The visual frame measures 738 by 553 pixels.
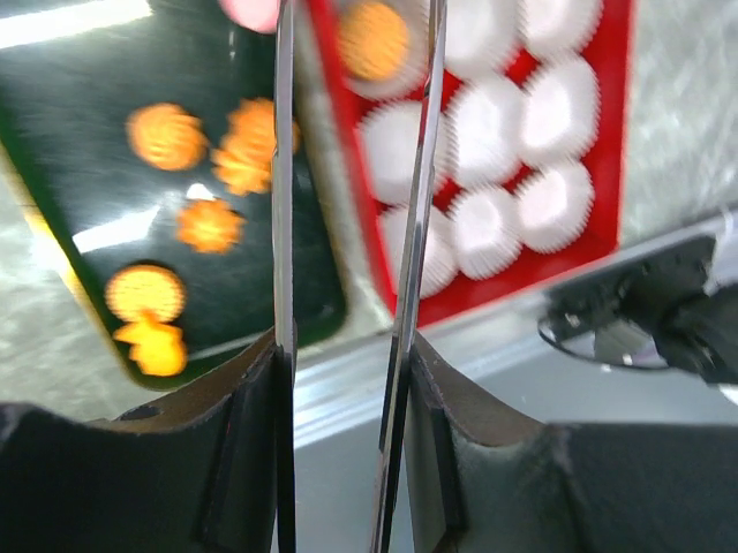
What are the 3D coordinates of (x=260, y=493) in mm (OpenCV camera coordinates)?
(-23, 46, 96)

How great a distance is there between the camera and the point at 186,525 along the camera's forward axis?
0.210ft

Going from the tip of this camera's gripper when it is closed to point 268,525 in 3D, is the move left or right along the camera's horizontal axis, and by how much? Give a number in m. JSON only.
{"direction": "left", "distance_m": 0.017}

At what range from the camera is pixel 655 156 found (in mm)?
421

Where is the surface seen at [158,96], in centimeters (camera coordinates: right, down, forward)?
(-13.3, -11.7, 28.4)

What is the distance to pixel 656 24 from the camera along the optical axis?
14.31 inches

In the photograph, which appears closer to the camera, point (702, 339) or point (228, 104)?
point (228, 104)

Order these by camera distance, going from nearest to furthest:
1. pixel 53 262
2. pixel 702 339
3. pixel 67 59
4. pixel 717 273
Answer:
pixel 67 59, pixel 53 262, pixel 702 339, pixel 717 273

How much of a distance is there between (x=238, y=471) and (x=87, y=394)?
0.357m

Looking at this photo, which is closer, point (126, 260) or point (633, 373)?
point (126, 260)

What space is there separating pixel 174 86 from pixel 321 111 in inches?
3.77

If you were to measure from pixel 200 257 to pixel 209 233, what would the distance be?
0.091ft

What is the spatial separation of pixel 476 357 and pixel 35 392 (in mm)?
392

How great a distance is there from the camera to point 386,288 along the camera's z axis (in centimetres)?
34.8

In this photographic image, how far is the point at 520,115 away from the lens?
34.0cm

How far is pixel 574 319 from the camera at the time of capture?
1.551 feet

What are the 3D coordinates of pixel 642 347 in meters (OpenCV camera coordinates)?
(0.320, 0.079, 0.520)

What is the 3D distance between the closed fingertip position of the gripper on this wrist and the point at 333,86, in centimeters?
19.8

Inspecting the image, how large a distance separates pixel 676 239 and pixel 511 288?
9.24 inches

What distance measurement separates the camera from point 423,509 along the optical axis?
0.082 metres

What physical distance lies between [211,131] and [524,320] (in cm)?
34.3

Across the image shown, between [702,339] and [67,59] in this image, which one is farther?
[702,339]

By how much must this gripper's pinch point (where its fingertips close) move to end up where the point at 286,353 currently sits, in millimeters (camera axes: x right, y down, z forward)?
(-15, 2, -30)

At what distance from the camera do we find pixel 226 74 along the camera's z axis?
0.290m

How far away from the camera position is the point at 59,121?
0.906ft

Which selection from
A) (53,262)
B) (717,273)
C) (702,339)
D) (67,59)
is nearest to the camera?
(67,59)

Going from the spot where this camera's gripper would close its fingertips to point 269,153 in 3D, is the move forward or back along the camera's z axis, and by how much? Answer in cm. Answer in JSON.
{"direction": "forward", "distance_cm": 14.9}
